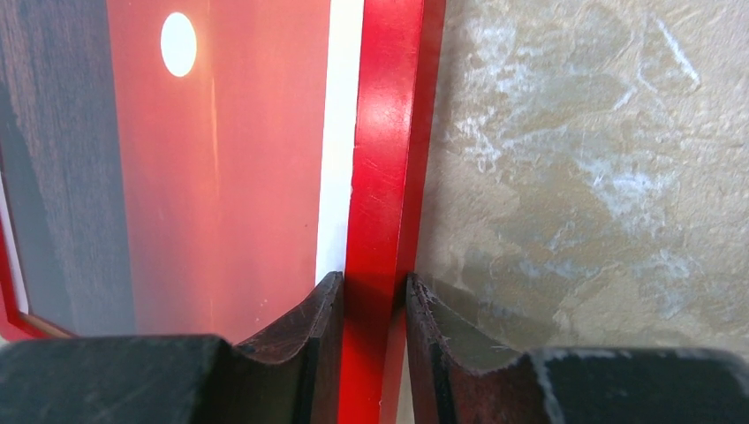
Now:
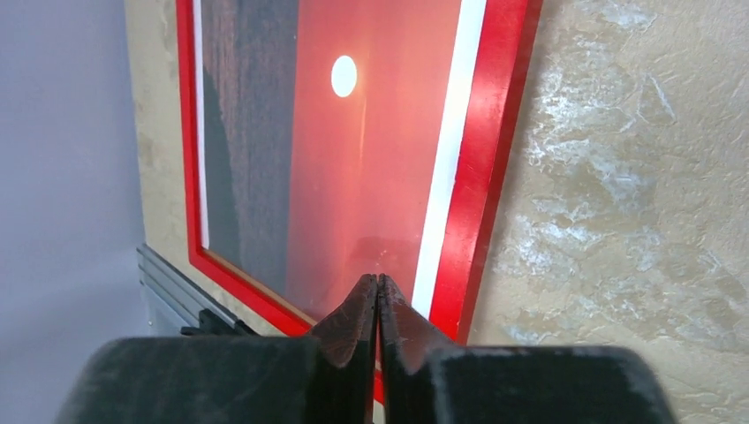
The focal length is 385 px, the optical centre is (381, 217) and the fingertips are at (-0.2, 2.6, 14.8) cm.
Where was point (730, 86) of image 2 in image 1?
out of view
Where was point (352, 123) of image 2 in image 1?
[198, 114]
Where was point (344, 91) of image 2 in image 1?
[181, 68]
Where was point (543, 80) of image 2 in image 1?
[487, 41]
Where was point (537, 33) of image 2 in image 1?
out of view
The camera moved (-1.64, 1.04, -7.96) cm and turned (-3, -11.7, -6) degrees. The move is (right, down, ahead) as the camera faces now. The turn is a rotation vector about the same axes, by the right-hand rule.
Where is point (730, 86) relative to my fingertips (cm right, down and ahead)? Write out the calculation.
Match in image 1: out of view, so can't triangulate
Depth ≈ 14.8 cm
Right of the camera ≈ 13.6 cm
Down from the camera ≈ -5.1 cm
From the fingertips = (right, down, depth) - fingertips = (13.6, -5.1, 14.8) - (-0.2, 2.6, 14.8) = (13.8, -7.7, 0.0) cm
Between the fingers? no
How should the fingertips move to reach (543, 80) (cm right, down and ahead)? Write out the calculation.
Match in image 1: (487, 41)
Lens distortion: small
Without the rotation = (487, 41) rotated by (3, 11.7, 6) degrees = (604, 17)
Shift in y = 17 - 80 = -63 px
Pixels from centre = 17 - 217 = -200 px
Depth = (focal length × move down - pixels from centre × move ahead) / shift = (385 × 1.04 - (-200) × (-7.96)) / (-63) = (400.4 - 1592) / (-63) = -1191.6 / (-63) = 18.9 cm
Right of the camera = (x - centre x) × depth / focal length = (543 - 381) × 18.9 / 385 = 8.0 cm
Down from the camera = (y - centre y) × depth / focal length = (80 - 217) × 18.9 / 385 = -6.7 cm
From the fingertips = (right, down, depth) - fingertips = (8.0, -6.7, 18.9) - (-0.2, 2.6, 14.8) = (8.2, -9.3, 4.1) cm
Between the fingers? no
